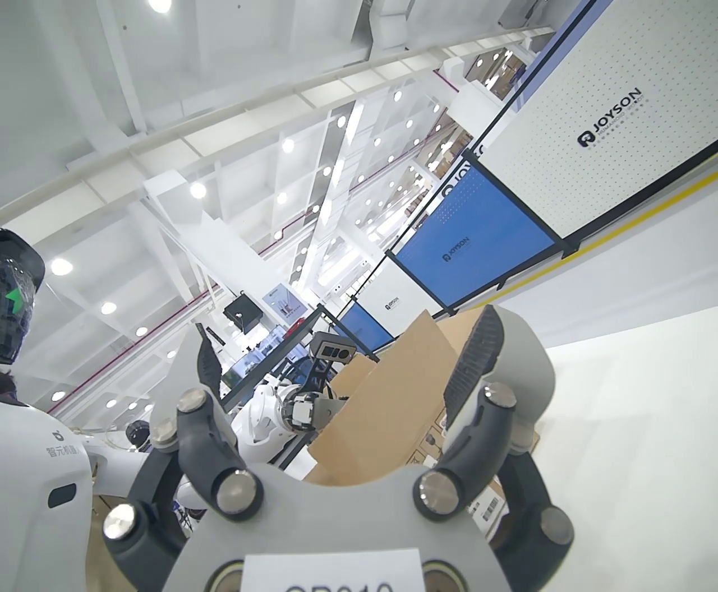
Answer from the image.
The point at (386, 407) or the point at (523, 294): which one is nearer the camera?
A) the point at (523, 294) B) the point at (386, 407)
B
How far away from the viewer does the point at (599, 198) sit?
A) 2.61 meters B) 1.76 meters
B
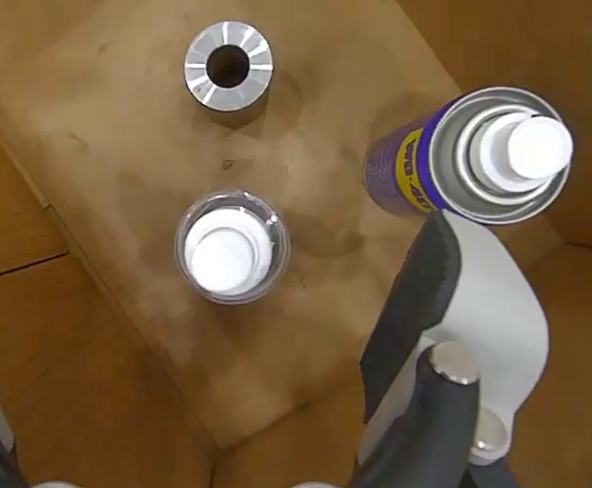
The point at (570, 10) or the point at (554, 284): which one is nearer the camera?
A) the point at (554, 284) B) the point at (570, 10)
B
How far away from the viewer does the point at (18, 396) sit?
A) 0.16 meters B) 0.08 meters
A
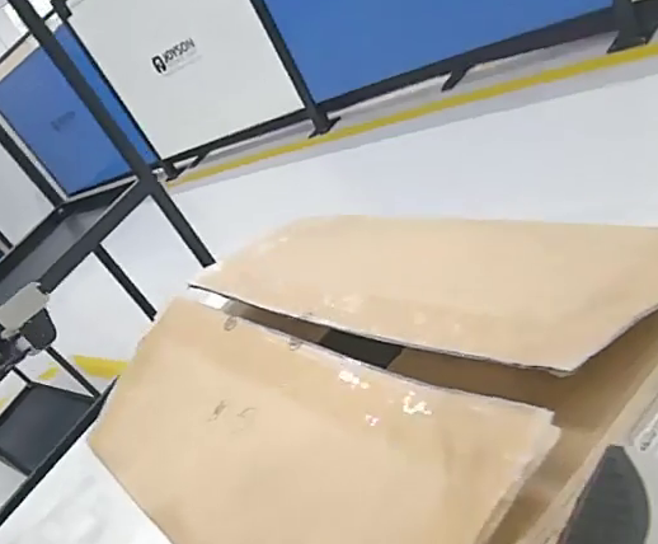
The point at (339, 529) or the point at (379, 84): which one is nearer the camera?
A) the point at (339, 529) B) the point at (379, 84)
A
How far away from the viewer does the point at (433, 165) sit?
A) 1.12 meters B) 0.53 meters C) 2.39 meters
C
